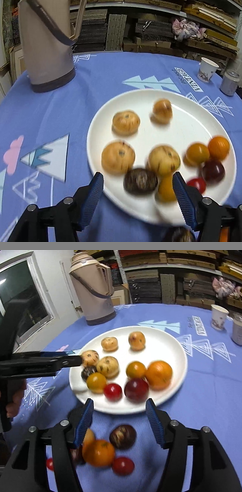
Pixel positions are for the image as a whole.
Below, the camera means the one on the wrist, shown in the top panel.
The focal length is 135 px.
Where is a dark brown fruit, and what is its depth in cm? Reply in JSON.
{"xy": [140, 180], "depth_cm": 16.1}
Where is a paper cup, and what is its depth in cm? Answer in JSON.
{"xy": [207, 70], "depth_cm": 39.6}
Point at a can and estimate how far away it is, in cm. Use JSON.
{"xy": [230, 82], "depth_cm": 36.6}
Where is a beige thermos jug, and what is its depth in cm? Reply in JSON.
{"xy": [48, 41], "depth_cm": 20.1}
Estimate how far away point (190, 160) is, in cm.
19.6
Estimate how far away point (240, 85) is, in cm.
120.6
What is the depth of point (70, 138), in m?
0.222
